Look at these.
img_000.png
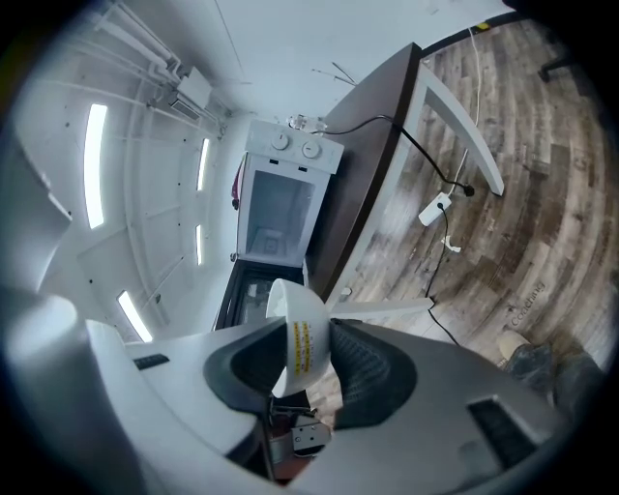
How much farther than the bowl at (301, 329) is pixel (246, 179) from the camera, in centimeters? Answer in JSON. {"answer_cm": 27}
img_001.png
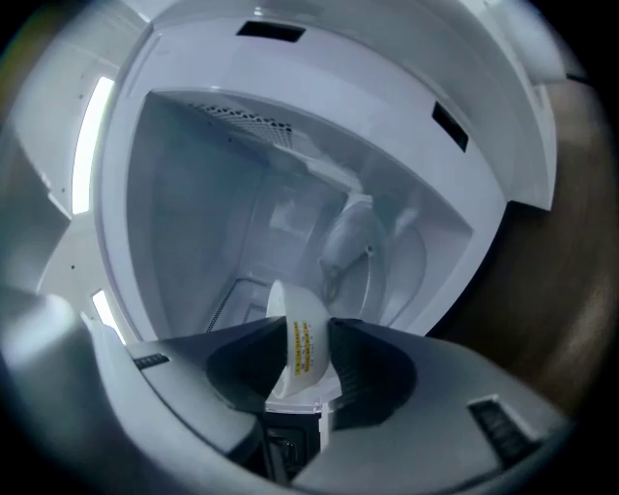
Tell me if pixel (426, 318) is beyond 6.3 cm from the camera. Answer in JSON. {"answer": true}
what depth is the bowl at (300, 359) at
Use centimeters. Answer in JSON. {"answer_cm": 8}
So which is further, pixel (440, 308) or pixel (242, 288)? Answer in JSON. {"answer": "pixel (242, 288)"}
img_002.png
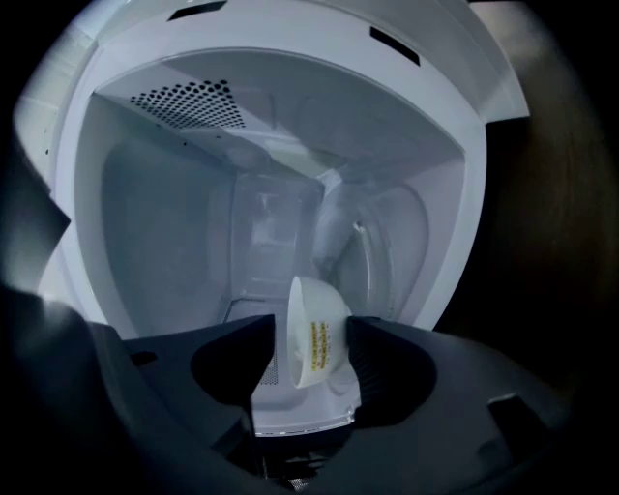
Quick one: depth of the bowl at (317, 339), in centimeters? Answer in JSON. {"answer_cm": 8}
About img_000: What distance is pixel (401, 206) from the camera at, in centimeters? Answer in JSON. {"answer_cm": 102}
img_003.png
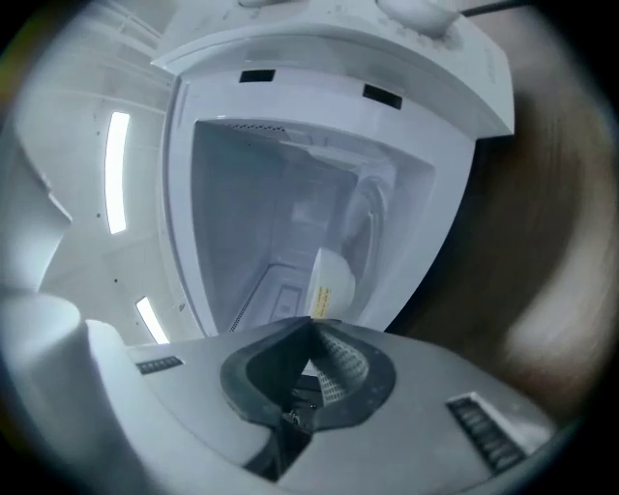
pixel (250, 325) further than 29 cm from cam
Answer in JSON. {"answer": false}
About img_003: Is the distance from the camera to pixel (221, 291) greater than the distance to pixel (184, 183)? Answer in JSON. {"answer": true}
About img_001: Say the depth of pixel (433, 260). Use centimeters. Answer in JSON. {"answer_cm": 8}
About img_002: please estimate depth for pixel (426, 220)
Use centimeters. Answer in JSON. {"answer_cm": 7}
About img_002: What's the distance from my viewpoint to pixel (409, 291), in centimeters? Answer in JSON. {"answer_cm": 8}
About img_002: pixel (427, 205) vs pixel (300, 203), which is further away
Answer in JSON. {"answer": "pixel (300, 203)"}
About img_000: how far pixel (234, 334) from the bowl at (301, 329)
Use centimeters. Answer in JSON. {"answer_cm": 4}
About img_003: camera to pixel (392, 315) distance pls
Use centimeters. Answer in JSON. {"answer_cm": 13}
